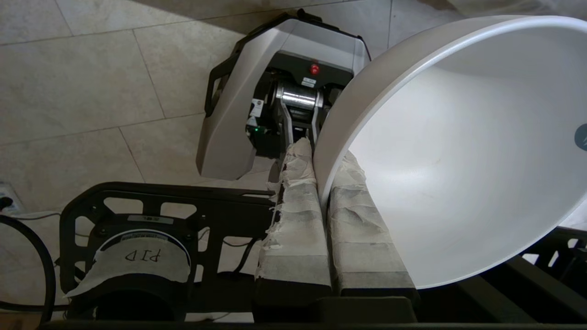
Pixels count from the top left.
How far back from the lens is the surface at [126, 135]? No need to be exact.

117 cm

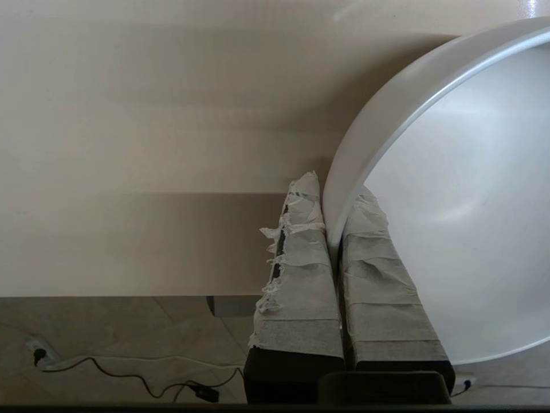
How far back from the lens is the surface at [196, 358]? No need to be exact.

163 cm

